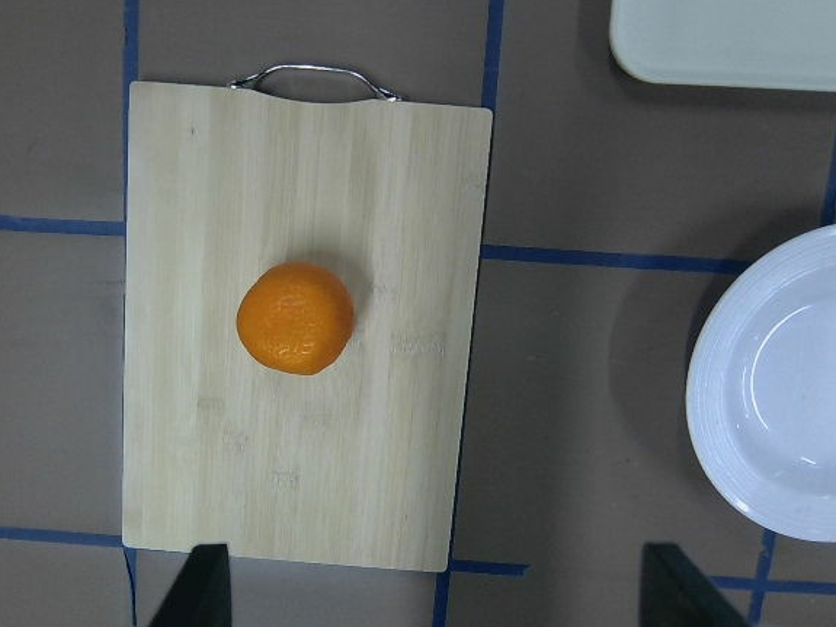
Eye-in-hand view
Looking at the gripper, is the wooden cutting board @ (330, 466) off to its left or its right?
left
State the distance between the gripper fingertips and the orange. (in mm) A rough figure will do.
253
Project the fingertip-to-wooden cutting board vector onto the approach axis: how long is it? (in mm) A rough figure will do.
317
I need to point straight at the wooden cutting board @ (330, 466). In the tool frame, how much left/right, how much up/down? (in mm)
49 left, 84 down
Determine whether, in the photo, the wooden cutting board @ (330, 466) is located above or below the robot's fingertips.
above
